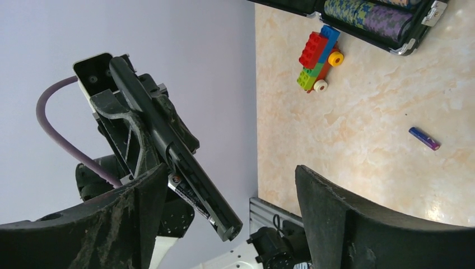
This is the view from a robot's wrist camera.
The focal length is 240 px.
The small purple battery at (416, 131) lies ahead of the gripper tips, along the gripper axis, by 152 mm.
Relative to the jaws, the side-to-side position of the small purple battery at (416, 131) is 269 mm right.
